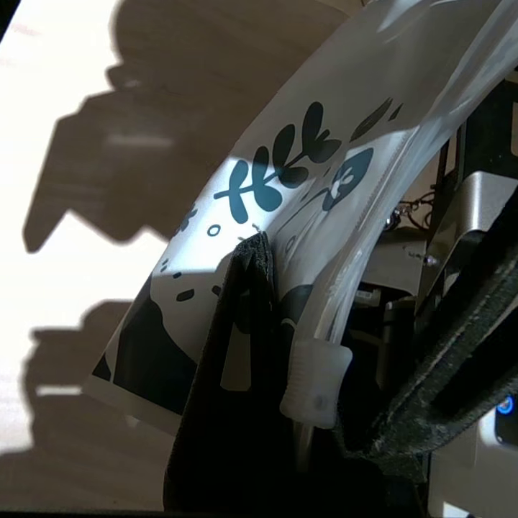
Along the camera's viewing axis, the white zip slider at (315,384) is 74 mm out.
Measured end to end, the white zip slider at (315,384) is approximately 14 mm.
